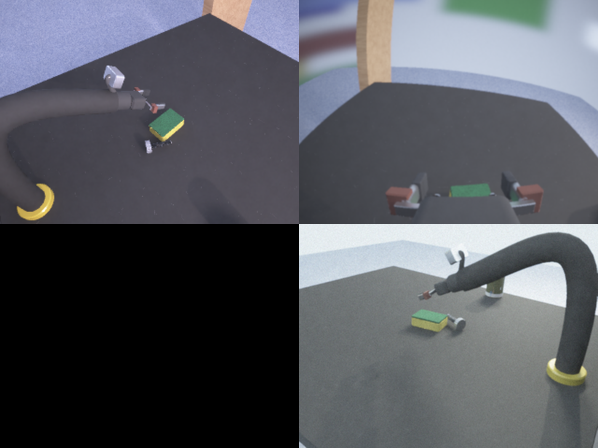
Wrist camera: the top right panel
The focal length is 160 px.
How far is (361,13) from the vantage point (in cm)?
78.4

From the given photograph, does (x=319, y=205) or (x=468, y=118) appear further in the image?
(x=468, y=118)

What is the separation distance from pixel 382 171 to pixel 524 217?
0.938 feet

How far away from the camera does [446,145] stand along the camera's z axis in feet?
1.234

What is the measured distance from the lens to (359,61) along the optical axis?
0.936 meters

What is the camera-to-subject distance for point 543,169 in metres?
0.314

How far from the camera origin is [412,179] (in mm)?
274

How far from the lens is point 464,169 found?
1.010 feet

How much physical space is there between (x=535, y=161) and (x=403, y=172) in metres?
0.313

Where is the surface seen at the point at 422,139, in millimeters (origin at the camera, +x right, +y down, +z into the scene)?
(-66, 69, 386)

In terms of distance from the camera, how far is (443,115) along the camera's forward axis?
509 mm

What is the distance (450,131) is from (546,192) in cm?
28.7

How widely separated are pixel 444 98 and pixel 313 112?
2.446 m

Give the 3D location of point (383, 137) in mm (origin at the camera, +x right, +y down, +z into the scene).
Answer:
(-168, 63, 380)

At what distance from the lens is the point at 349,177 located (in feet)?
0.840

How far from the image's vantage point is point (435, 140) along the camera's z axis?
15.28 inches

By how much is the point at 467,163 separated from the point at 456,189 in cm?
10.3

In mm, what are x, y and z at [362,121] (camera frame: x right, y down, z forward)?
(-265, 24, 437)

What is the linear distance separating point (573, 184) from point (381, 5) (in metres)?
1.406
